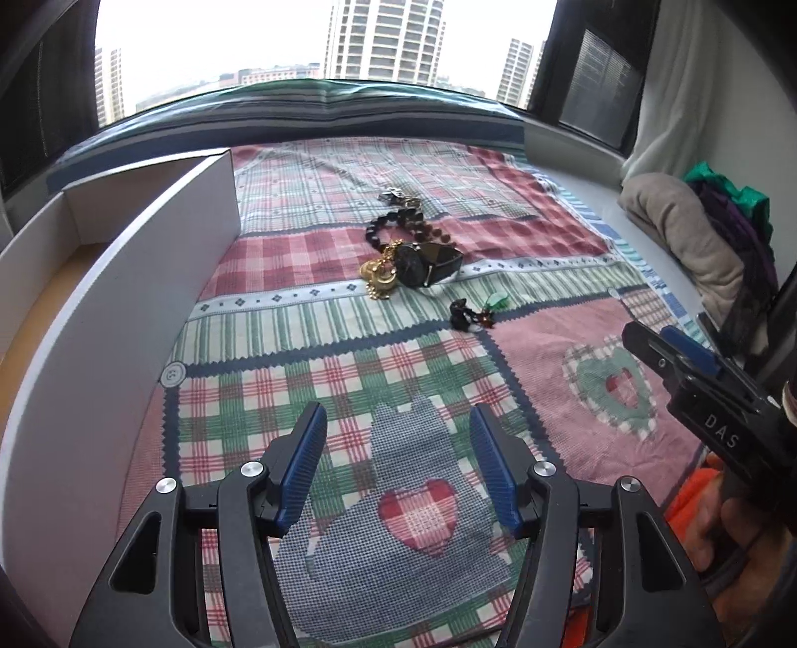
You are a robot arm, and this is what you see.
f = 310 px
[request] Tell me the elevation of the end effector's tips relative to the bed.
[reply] about 0.061 meters
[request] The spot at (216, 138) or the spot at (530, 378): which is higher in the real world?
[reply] the spot at (216, 138)
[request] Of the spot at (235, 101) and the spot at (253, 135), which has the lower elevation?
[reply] the spot at (253, 135)
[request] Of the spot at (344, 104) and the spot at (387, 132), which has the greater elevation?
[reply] the spot at (344, 104)
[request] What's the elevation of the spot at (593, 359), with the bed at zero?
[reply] about 0.000 meters
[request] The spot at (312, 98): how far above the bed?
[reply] about 0.102 meters
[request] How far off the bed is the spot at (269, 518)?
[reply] about 0.100 meters
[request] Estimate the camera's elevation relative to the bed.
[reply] about 0.182 meters
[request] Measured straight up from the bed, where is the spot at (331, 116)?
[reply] about 0.060 meters
